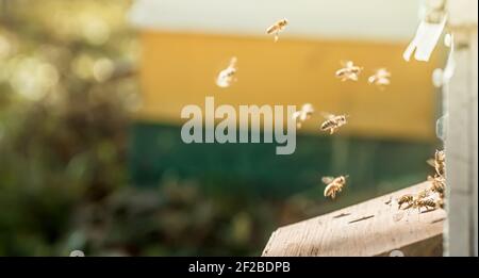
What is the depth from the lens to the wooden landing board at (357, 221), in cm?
67.7
